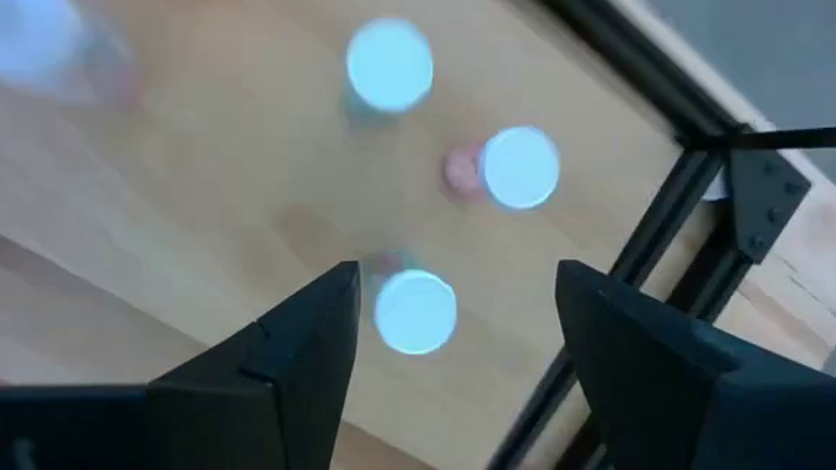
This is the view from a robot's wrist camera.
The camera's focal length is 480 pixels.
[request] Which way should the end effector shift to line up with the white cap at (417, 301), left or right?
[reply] left
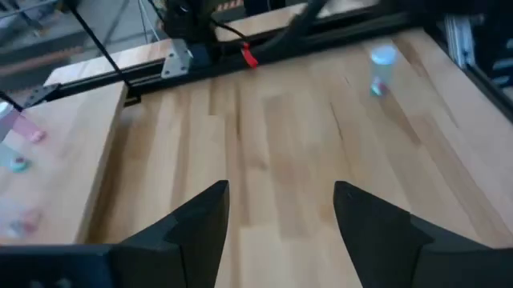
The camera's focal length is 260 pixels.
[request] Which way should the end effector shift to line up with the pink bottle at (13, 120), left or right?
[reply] left
